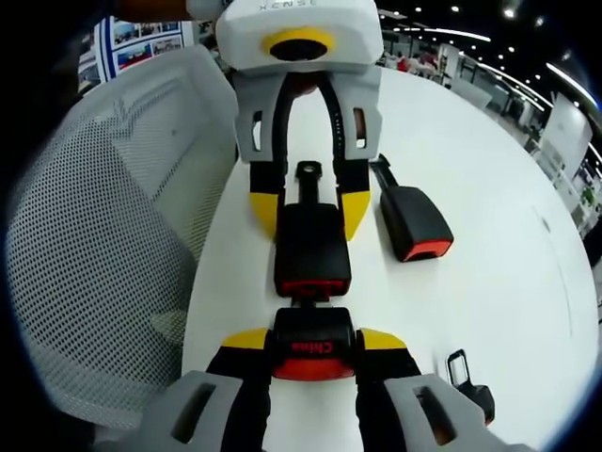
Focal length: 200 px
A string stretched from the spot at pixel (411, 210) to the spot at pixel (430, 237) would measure 3cm.
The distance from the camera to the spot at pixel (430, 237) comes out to 14cm.
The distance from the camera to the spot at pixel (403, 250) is 15cm.
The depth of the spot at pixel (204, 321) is 13cm.
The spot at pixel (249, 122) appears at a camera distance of 12cm.
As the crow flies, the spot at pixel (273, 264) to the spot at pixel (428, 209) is 15cm.
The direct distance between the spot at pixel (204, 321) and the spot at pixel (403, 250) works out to 17cm.
